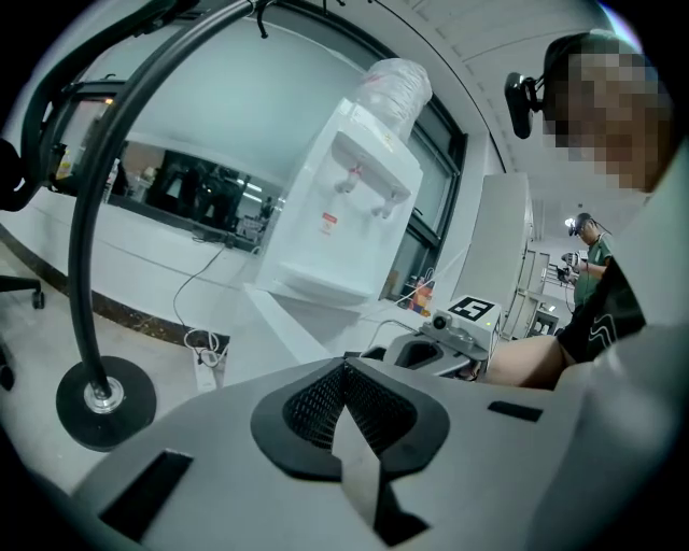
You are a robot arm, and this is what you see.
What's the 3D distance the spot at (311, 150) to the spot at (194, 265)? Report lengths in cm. 50.1 centimeters
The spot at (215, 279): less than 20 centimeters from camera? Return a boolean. False
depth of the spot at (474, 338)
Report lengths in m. About 0.164 meters.
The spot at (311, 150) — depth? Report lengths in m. That's 0.255 meters.
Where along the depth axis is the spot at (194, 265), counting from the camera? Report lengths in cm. 42.1 centimeters.
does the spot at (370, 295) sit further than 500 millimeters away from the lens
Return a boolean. False
